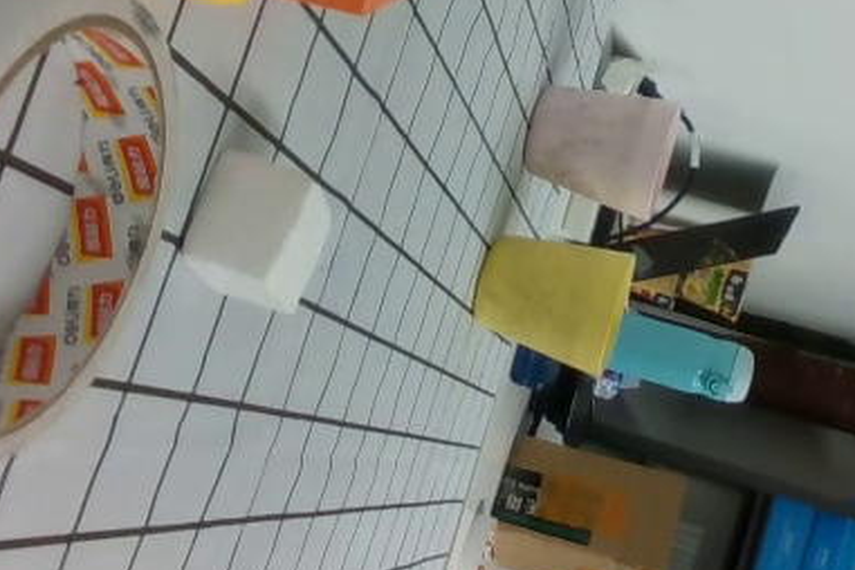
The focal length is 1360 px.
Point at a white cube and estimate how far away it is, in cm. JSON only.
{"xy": [259, 230], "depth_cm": 36.7}
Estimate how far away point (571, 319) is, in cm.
79.5
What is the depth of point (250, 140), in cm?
39.5
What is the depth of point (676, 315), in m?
2.131
